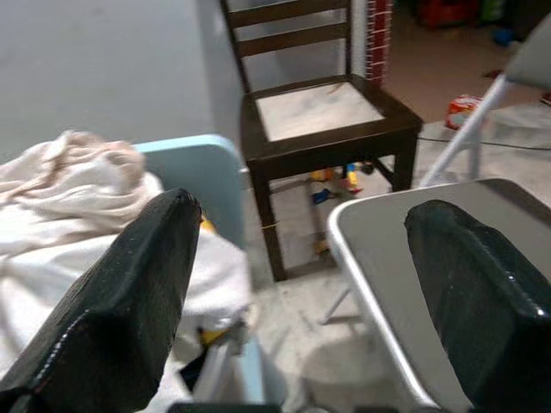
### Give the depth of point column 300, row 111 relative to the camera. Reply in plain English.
92.2 centimeters or so.

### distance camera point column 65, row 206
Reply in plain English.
23.8 centimeters from the camera.

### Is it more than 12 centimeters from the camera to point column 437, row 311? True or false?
false

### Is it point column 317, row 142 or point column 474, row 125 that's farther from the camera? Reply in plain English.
point column 317, row 142

